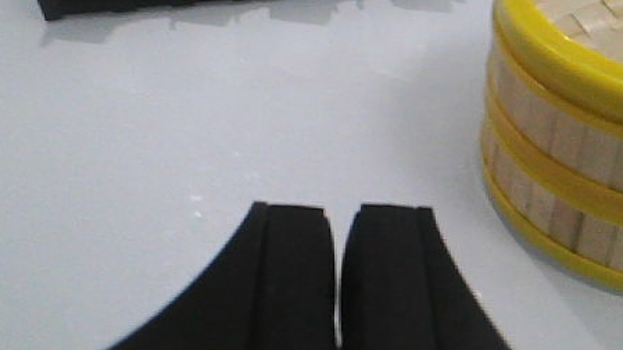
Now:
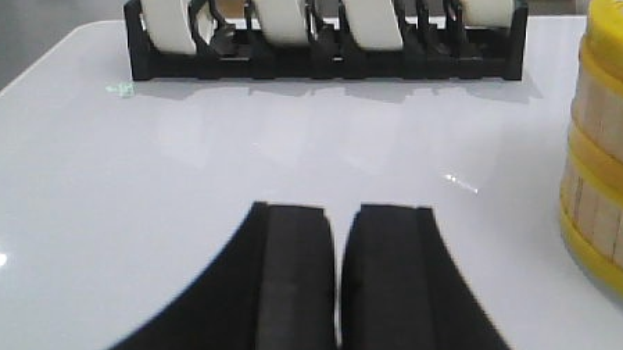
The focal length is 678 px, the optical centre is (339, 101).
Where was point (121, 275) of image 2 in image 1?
[74, 283]
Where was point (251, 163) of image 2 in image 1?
[183, 123]
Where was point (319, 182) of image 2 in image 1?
[253, 140]
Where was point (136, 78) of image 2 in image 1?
[48, 18]
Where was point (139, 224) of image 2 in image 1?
[82, 217]
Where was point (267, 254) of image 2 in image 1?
on the gripper
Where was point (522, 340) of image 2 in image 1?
hidden
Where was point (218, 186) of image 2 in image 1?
[154, 159]
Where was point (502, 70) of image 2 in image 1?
out of view
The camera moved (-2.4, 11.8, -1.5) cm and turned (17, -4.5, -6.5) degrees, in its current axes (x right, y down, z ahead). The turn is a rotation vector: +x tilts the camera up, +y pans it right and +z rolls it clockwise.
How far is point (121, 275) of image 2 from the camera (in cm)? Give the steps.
Match in image 1: (74, 283)
Lens distortion: small
Without the rotation = (74, 283) rotated by (-17, 4.5, 6.5) degrees = (72, 481)
Disparity in y = 481 - 275 = 206 px
Pixels from centre = 481 - 101 = 380 px
Depth = (focal length * move down - pixels from centre * move ahead) / disparity = (678 * 11.8 - 380 * (-1.5)) / 206 = (8000.4 - (-570)) / 206 = 8570.4 / 206 = 41.6 cm
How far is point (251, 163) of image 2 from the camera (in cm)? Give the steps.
Match in image 1: (183, 123)
Lens distortion: small
Without the rotation = (183, 123) rotated by (-17, 4.5, 6.5) degrees = (219, 314)
Disparity in y = 314 - 163 = 151 px
Pixels from centre = 314 - 101 = 213 px
Depth = (focal length * move down - pixels from centre * move ahead) / disparity = (678 * 11.8 - 213 * (-1.5)) / 151 = (8000.4 - (-319.5)) / 151 = 8319.9 / 151 = 55.1 cm
